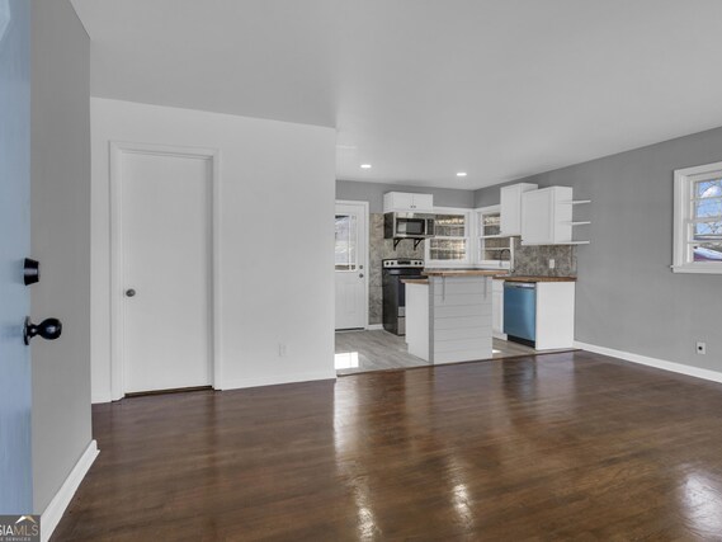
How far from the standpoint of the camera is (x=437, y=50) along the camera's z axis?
8.49 ft

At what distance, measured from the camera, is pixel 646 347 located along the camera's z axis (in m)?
4.68

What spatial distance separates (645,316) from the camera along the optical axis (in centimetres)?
469

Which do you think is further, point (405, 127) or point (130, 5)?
point (405, 127)

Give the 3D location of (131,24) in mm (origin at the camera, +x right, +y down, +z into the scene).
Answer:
(-1284, -1377, 2343)

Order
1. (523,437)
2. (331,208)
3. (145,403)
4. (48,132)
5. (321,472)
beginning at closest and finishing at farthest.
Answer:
(48,132) → (321,472) → (523,437) → (145,403) → (331,208)

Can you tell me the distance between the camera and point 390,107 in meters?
3.55

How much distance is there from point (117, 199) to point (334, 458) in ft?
8.52

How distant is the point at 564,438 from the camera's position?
2.73 m

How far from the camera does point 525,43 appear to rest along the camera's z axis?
251 cm

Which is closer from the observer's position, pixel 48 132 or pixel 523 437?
pixel 48 132

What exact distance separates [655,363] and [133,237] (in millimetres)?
5419

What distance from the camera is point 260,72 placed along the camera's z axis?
291 centimetres

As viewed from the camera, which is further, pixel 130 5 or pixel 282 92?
pixel 282 92

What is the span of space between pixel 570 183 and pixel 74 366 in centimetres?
579

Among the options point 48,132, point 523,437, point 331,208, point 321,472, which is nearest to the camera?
point 48,132

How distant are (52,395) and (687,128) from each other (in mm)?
5455

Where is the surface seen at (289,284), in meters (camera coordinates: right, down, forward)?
(-0.66, 0.13, 3.88)

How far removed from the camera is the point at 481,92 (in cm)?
322

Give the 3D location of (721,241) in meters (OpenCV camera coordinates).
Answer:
(3.55, -0.29, 4.05)

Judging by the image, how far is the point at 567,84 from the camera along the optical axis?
10.1 ft

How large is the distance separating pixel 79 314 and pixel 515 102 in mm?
3439

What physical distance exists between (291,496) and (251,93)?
9.19 feet
